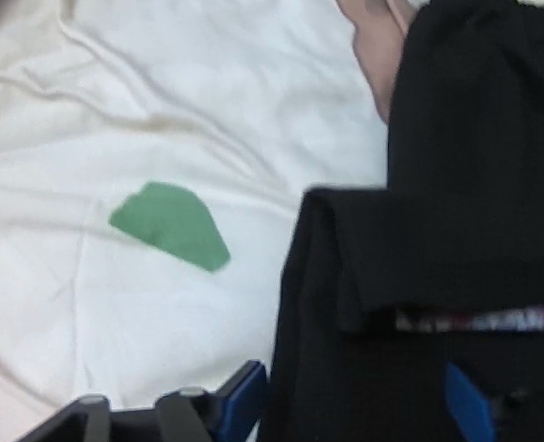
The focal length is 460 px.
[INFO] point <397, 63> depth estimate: 26 cm.
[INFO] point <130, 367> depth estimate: 17 cm.
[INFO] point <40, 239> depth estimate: 18 cm.
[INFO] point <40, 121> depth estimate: 20 cm.
